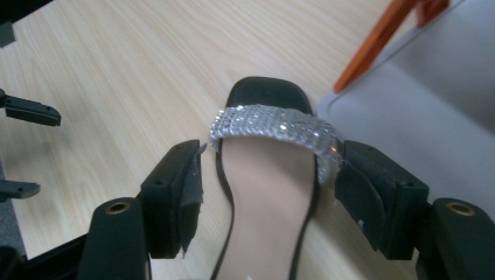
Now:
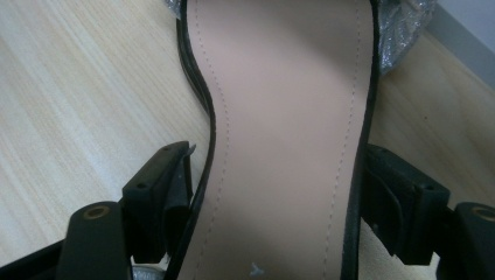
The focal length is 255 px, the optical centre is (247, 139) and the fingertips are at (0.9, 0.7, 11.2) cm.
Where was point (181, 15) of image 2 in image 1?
[219, 150]
